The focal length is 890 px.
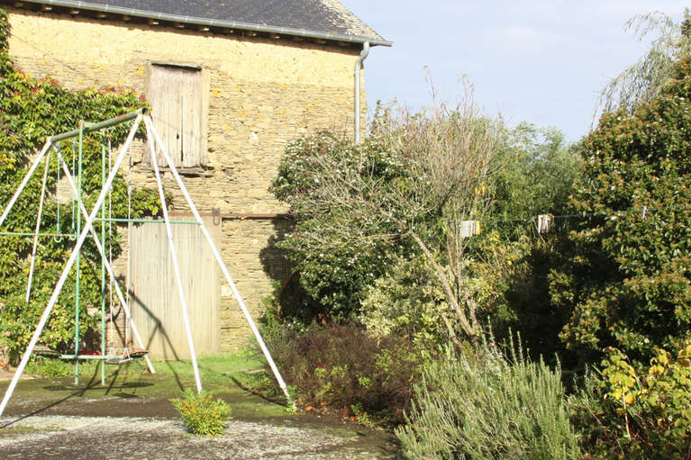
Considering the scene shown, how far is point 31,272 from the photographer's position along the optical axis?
1064cm

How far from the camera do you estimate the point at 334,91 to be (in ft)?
45.8

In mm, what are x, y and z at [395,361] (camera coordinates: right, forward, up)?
(445, 8118, -1195)

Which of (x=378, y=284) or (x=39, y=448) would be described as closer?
(x=39, y=448)

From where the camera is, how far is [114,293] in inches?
481

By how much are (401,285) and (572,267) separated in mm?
3322

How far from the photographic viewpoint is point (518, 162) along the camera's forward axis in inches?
731

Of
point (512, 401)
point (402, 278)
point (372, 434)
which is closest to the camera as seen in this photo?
point (512, 401)

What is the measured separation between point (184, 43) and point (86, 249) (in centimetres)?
337

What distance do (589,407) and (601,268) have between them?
50.7 inches

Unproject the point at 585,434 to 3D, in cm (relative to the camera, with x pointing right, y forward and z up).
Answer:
(155, 590, -133)

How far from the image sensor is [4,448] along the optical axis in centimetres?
680

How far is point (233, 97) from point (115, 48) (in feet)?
6.22

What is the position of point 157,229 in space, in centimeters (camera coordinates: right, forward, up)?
(-273, 1272, 1)

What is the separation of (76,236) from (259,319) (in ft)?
12.8

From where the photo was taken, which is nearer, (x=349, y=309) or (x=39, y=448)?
(x=39, y=448)

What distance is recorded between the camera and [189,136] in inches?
513

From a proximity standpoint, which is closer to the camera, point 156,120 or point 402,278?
point 402,278

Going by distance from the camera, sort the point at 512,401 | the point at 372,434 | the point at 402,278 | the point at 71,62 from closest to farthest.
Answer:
the point at 512,401 → the point at 372,434 → the point at 402,278 → the point at 71,62

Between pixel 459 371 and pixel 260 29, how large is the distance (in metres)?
8.00

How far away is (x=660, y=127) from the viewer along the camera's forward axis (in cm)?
653

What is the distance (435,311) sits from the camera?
933cm

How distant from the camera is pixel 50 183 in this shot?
11549 mm
